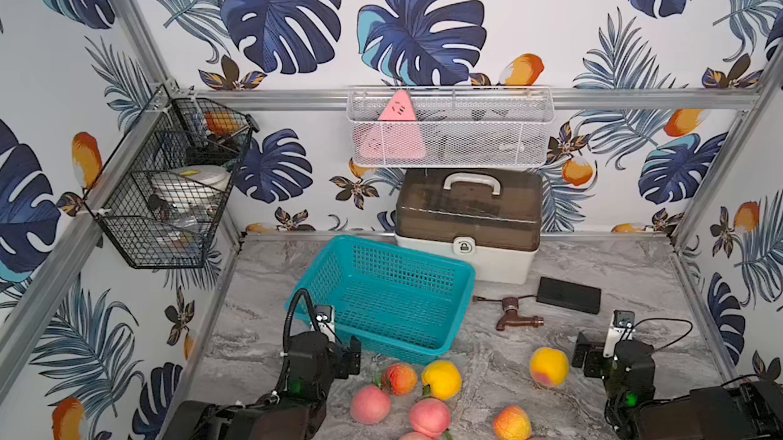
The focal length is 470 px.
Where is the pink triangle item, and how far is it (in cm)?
(396, 135), 91.8 cm
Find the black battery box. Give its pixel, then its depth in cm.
(557, 292), 110.7 cm
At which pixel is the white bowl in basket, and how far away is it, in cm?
(196, 189), 81.5 cm
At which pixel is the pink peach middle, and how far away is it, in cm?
(430, 417), 85.4 cm
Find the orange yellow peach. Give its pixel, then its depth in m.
(512, 424), 0.857 m
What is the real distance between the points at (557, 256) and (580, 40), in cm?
50.3
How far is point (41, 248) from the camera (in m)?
0.66
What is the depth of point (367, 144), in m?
0.92
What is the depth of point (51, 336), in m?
0.67
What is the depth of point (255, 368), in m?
1.00
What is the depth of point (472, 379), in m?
0.98
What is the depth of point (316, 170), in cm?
112.6
